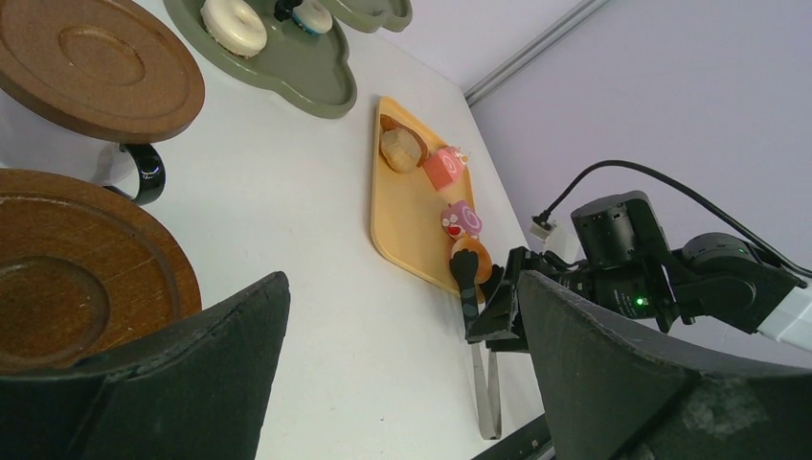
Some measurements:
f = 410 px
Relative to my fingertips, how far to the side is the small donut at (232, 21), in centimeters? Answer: 18.2 to the left
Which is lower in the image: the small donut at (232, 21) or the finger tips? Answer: The finger tips
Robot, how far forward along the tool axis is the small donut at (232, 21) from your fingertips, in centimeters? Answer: 36.2
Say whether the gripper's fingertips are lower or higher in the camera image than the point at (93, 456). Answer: Higher
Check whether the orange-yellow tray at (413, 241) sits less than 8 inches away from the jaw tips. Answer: No
